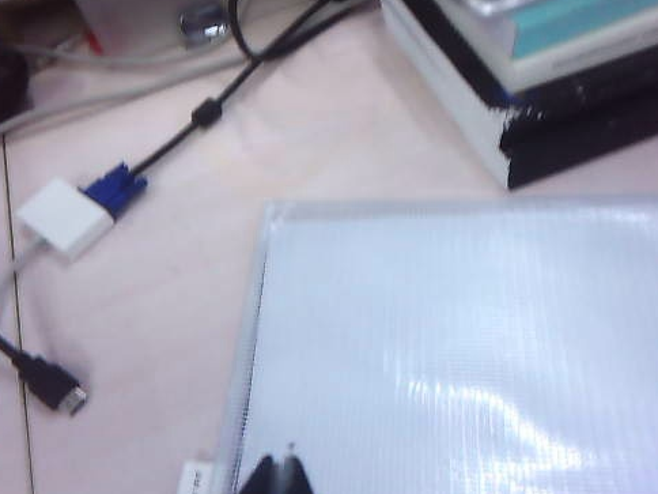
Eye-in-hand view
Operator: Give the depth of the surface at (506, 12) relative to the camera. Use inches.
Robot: 14.1 inches
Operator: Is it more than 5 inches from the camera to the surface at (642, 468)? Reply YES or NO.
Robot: YES
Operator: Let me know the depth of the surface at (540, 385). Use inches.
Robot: 12.8 inches
